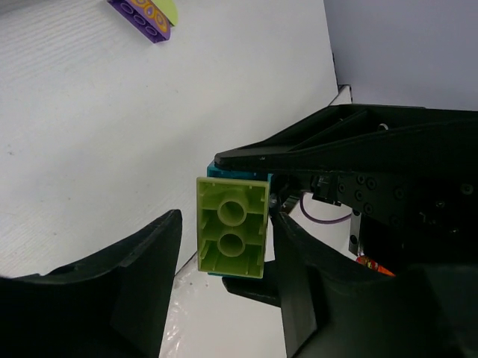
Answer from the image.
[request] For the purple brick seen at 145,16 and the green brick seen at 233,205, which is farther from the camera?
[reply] the purple brick
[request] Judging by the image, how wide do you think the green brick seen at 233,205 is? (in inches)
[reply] roughly 1.2 in
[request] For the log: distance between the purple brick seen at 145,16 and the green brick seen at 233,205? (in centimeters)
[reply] roughly 26.1 cm
